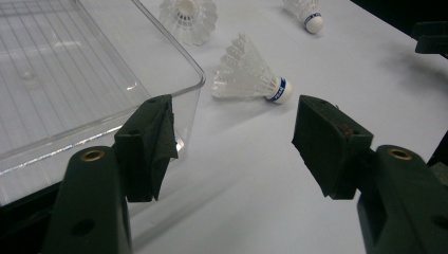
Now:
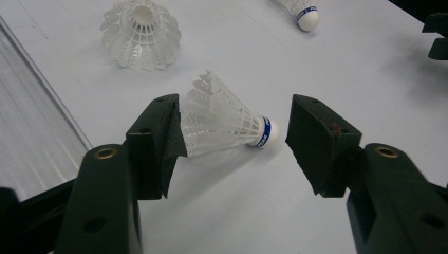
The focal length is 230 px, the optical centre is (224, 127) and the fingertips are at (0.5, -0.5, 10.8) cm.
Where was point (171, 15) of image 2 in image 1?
[211, 2]
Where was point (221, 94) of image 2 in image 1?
[250, 55]
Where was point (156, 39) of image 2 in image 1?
[195, 24]
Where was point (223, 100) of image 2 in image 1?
[251, 59]
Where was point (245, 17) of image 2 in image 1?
[263, 20]
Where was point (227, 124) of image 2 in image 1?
[251, 78]
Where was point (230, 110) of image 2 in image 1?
[255, 68]
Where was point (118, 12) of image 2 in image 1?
[168, 5]
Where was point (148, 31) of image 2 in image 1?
[188, 19]
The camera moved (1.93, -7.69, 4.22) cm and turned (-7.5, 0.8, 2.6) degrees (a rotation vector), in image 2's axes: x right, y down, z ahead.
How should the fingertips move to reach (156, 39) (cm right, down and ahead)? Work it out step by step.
Match in image 1: (195, 24)
Lens distortion: small
Corrected for the turn = (195, 24) rotated by (7.5, -0.8, -2.6) degrees = (184, -13)
Shift in y = -13 - 39 = -52 px
Pixels from centre = -13 - 127 = -140 px
Depth = (focal length * move down - pixels from centre * move ahead) / shift = (230 * (-7.69) - (-140) * 4.22) / (-52) = (-1768.7 - (-590.8)) / (-52) = -1177.9 / (-52) = 22.7 cm
Right of the camera = (x - centre x) * depth / focal length = (156 - 224) * 22.7 / 230 = -6.7 cm
Down from the camera = (y - centre y) * depth / focal length = (39 - 127) * 22.7 / 230 = -8.7 cm
Offset = (right, down, depth) - fingertips = (-6.7, -8.7, 22.7) - (0.5, -0.5, 10.8) = (-7.2, -8.2, 11.9) cm
Between the fingers? no
